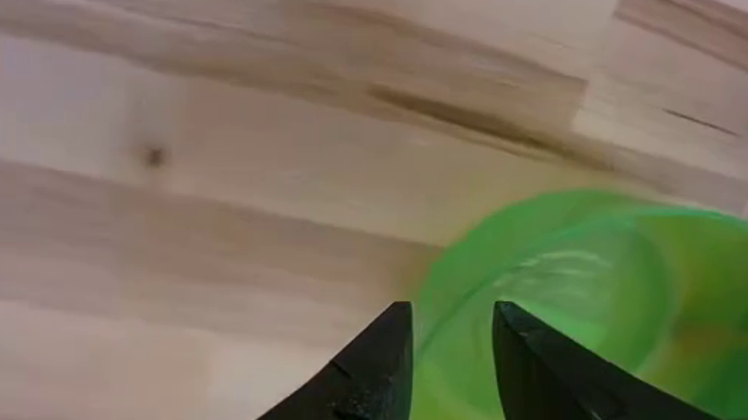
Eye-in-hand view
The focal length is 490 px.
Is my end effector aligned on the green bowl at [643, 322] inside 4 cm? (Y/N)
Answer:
N
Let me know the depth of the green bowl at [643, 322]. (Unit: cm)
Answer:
15.8 cm
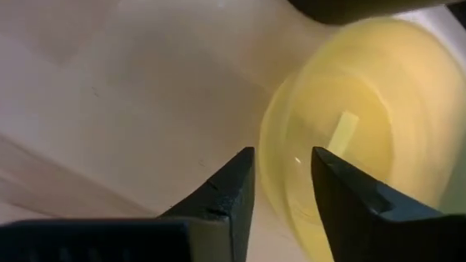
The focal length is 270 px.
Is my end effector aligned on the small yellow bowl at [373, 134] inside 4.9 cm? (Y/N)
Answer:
N
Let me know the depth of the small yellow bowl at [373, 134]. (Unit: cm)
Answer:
17.8 cm
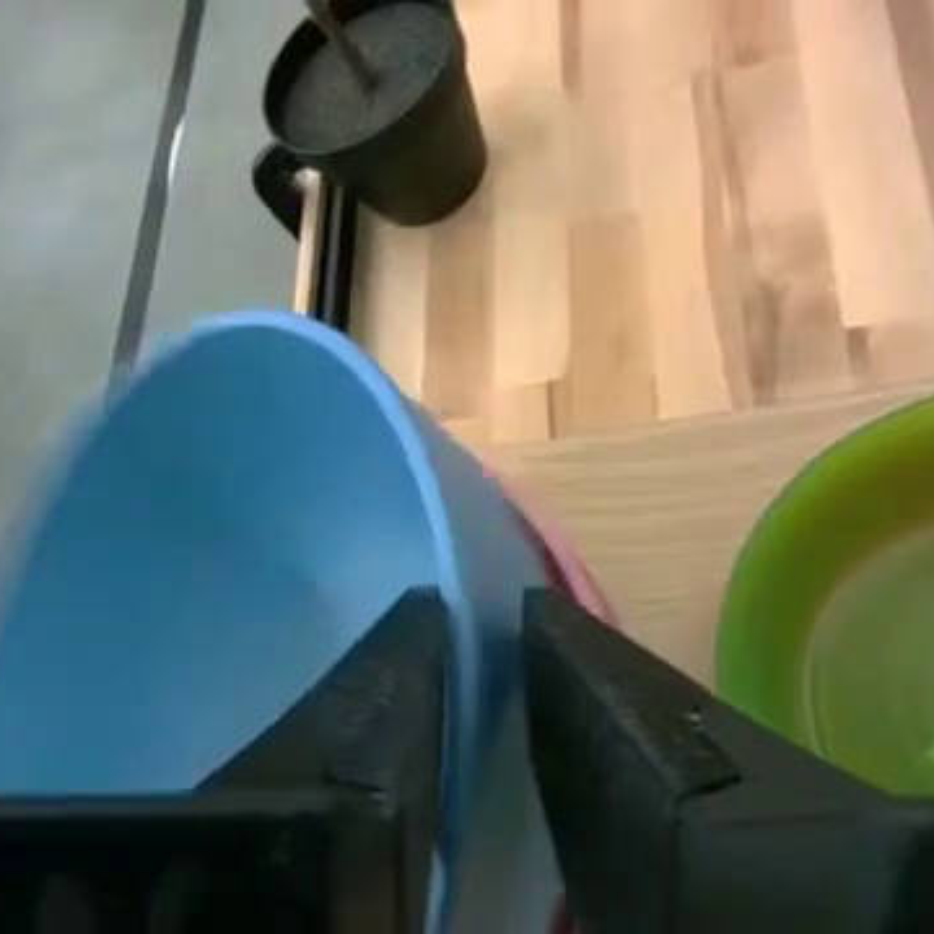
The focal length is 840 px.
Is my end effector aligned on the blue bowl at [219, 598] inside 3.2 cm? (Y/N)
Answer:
N
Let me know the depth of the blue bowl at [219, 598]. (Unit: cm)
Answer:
19.5 cm
